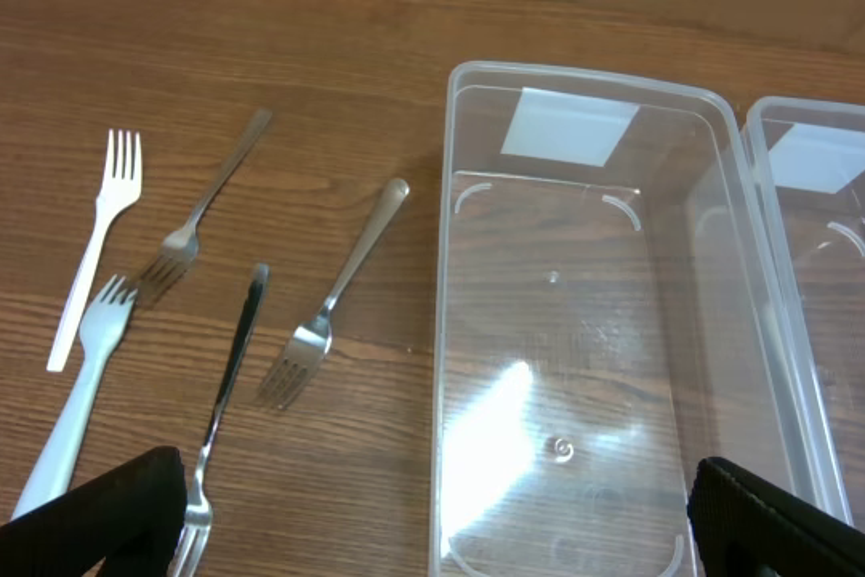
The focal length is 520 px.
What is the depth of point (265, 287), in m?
0.35
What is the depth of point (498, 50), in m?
0.47
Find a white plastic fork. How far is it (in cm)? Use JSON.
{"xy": [124, 162], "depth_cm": 37.5}
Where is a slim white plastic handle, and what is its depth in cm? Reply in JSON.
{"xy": [103, 221], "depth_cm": 35.4}
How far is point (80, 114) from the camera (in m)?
0.39
